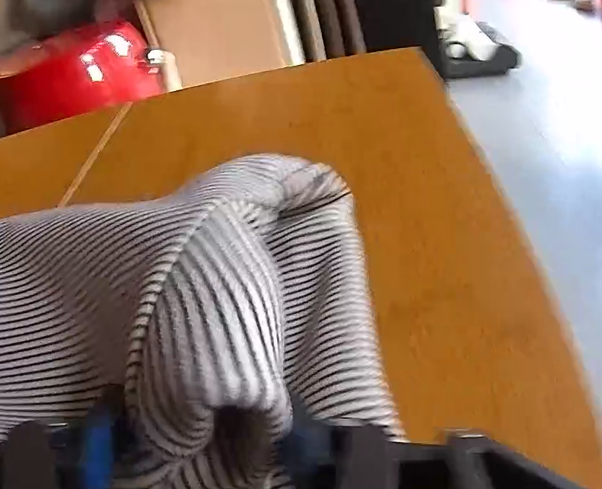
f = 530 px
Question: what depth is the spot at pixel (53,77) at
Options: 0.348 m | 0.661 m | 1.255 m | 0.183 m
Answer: 0.661 m

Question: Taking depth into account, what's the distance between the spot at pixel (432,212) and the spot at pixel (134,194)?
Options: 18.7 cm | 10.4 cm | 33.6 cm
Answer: 18.7 cm

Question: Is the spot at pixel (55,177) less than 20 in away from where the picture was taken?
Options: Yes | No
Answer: Yes

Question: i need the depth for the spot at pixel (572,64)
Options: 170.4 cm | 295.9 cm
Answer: 170.4 cm

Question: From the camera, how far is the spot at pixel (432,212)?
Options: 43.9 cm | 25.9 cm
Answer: 25.9 cm

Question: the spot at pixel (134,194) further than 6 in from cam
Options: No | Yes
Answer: Yes

